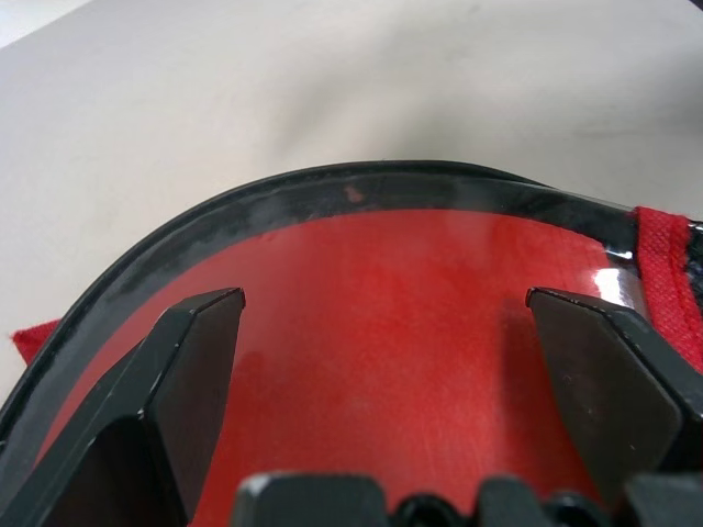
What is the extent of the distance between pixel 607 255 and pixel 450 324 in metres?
0.047

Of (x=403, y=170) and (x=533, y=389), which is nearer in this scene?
(x=533, y=389)

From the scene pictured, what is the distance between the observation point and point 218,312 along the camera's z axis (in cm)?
9.0

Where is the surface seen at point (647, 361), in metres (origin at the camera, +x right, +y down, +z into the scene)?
(0.045, 0.015, 0.065)

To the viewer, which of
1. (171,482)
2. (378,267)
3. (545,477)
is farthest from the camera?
(378,267)

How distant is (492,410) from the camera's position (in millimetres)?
97

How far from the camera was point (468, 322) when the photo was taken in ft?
0.366

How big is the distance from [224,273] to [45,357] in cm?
5.7

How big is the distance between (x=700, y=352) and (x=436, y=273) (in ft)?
0.215

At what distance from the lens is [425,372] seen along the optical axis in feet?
0.343

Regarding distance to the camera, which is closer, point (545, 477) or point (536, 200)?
point (545, 477)

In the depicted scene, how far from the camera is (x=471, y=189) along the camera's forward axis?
13.7cm

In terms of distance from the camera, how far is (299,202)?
14.8cm

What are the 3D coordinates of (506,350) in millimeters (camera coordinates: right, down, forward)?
(38, 21, 105)

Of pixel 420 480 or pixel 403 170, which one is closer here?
pixel 420 480

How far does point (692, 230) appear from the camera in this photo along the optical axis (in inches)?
4.31

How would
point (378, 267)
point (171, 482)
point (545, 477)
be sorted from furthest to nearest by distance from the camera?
1. point (378, 267)
2. point (545, 477)
3. point (171, 482)

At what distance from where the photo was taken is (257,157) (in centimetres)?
19.4

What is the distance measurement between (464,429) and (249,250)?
0.084 metres

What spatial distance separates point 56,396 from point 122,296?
33 millimetres

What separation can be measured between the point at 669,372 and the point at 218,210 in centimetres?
13.1

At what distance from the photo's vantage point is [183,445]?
6.6 centimetres

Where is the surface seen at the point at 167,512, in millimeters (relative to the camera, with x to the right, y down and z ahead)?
(-28, 38, 65)
